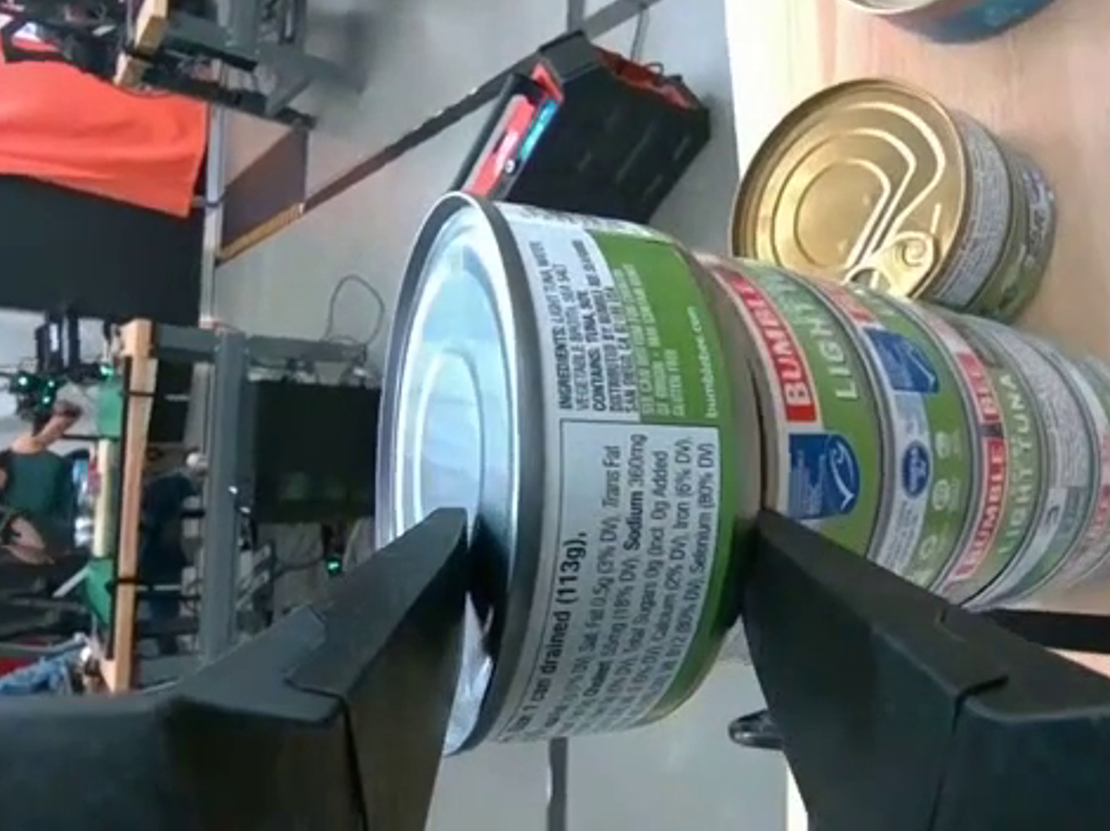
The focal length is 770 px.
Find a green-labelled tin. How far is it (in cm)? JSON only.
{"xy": [926, 428], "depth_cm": 13.9}
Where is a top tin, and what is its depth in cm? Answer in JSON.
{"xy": [853, 197], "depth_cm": 24.2}
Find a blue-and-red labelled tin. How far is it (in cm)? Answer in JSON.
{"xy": [948, 20], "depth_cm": 26.2}
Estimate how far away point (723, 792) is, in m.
1.537
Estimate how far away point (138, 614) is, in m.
2.691
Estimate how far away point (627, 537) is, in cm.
9.1
